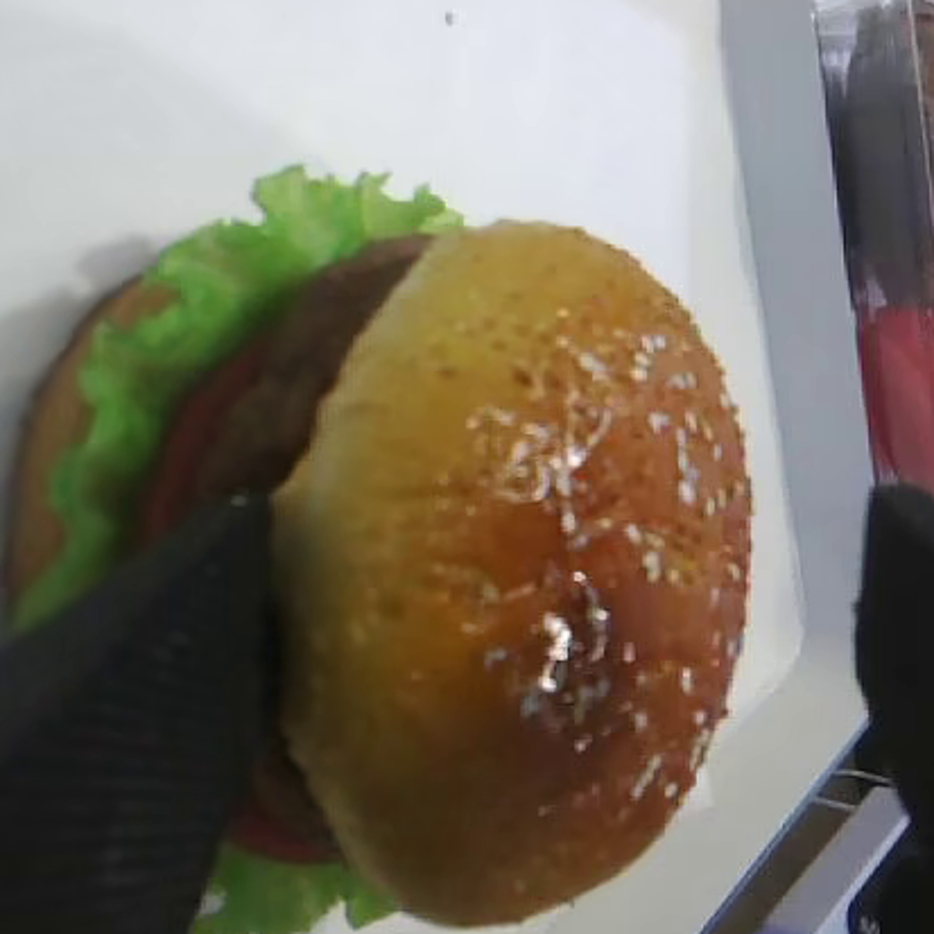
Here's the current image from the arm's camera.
**Up or down, going by the wrist camera, to point the end effector at the smooth seedless bun @ x=514, y=507?**
Up.

**L/R offset to the smooth seedless bun @ x=514, y=507 from the tips?**
Left by 0.5 centimetres.

